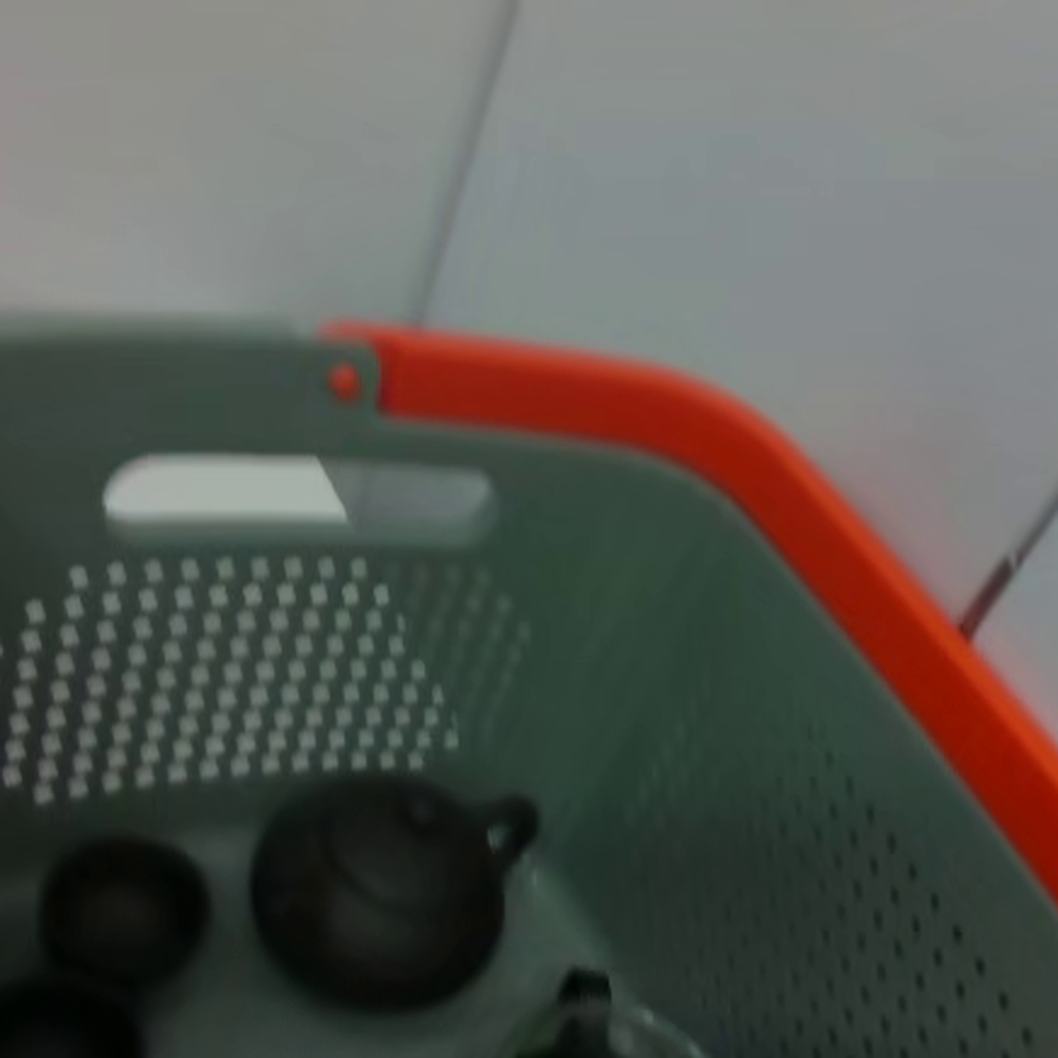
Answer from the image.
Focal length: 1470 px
**Question:** Quick check: width of the teapot seen at (384, 906)? Tell me briefly.
**Answer:** Approximately 7.7 centimeters.

**Question:** The teapot seen at (384, 906) — depth? Tell me briefly.
**Answer:** Maybe 44.0 centimeters.

